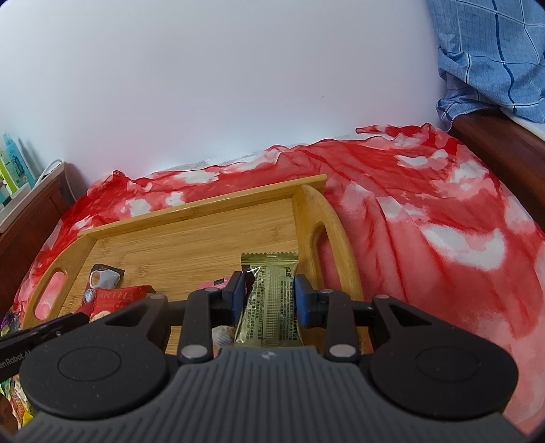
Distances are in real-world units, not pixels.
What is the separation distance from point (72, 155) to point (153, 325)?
2.430 ft

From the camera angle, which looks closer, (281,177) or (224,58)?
(281,177)

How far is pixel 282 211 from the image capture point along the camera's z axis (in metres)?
0.27

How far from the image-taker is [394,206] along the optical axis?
0.23m

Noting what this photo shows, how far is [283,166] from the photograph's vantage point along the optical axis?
38.0 cm

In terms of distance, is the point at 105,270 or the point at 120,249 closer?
the point at 105,270

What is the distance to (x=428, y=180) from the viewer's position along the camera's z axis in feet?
0.92

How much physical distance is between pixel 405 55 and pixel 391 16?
0.276 feet

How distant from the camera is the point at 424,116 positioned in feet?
1.45

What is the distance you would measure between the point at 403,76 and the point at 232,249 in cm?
46.2

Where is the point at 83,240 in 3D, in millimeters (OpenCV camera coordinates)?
(-280, 35, 308)

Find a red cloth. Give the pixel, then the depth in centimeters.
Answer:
[426,211], 22.9 centimeters

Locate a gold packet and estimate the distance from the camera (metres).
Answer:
[271,300], 0.127 metres

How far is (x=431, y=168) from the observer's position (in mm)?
303

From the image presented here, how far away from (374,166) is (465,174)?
0.14 metres

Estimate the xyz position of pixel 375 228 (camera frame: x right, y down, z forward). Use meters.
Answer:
(0.095, 0.010, 0.216)

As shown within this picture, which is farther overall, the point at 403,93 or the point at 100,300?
the point at 403,93

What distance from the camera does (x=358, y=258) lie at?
0.658 feet

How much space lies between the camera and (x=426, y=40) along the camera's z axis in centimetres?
34.0
